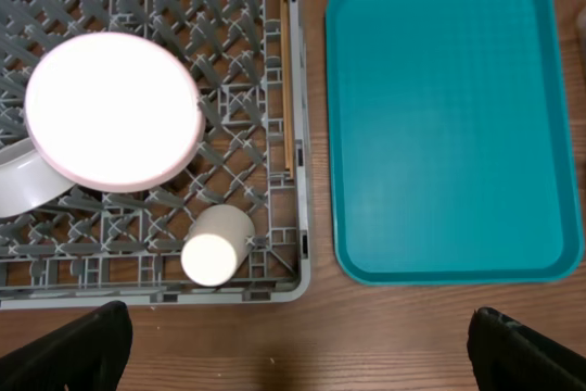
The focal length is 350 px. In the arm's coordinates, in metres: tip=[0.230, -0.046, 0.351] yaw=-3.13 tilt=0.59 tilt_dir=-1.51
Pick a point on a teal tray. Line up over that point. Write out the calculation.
Teal tray: pixel (456, 211)
Where the gripper would land: (308, 265)
Offset right in the image: about 0.188 m
Offset up in the image: about 0.065 m
Image right, in the arm's axes = (cos(yaw), sin(yaw)) = (cos(-3.13), sin(-3.13)) = (-1.000, -0.012)
Image up, in the arm's axes = (-sin(yaw), cos(yaw)) = (0.012, -1.000)
Move = offset right * image right + offset up * image up = 0.188 * (-1.000, -0.012) + 0.065 * (0.012, -1.000) = (-0.187, -0.067) m
New position = tip + move = (0.230, -0.046) + (-0.187, -0.067) = (0.043, -0.113) m
Distance to move = sqrt((-0.187)^2 + (-0.067)^2) = 0.199 m
Lined up already (within 0.02 m)? 0.199 >= 0.02, so no
